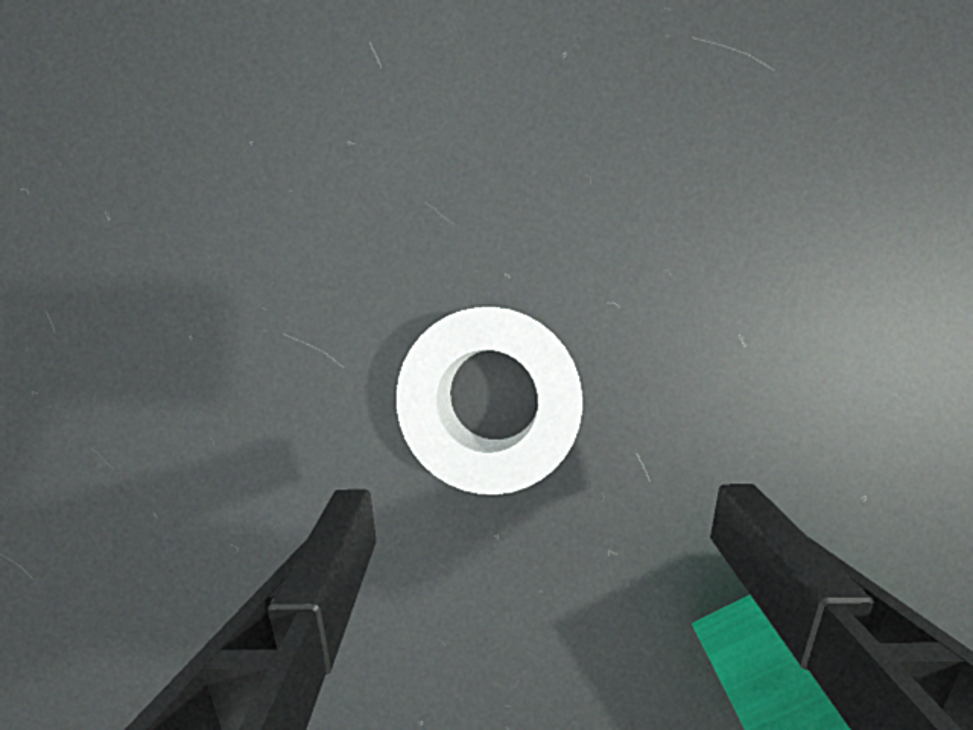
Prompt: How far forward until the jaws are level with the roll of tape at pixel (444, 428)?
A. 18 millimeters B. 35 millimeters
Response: B.

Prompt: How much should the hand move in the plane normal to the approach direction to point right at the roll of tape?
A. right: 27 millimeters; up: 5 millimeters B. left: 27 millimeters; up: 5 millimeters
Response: B.

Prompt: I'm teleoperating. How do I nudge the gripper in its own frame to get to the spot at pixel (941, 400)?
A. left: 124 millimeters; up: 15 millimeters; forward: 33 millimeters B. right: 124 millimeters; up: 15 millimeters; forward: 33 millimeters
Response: B.

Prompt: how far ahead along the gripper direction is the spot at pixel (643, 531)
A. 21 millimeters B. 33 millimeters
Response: B.

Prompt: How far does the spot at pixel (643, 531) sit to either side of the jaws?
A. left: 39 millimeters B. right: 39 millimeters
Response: B.

